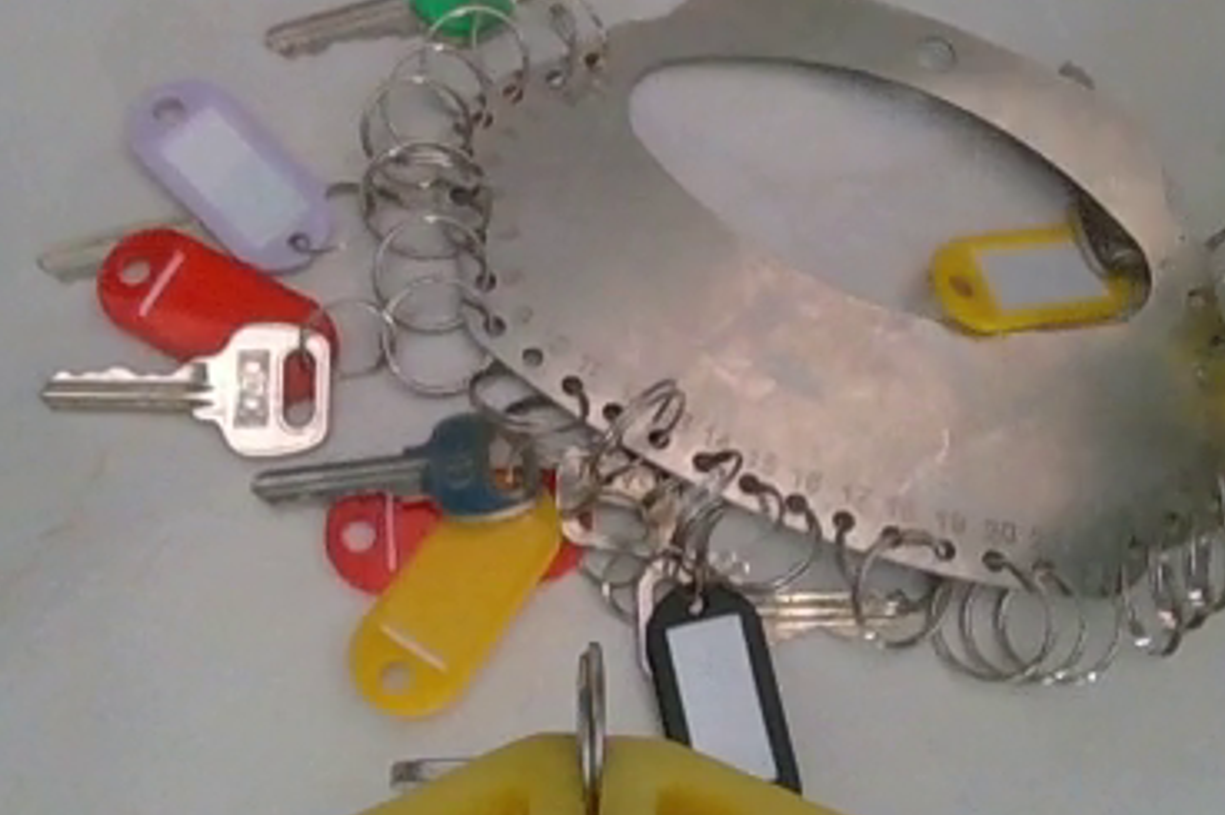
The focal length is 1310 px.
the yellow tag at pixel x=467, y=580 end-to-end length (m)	0.042
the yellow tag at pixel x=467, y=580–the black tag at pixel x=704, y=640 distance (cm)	4.5
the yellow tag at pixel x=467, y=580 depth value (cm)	23.5
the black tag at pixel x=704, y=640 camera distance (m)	0.239
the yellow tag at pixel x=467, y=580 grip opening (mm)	20
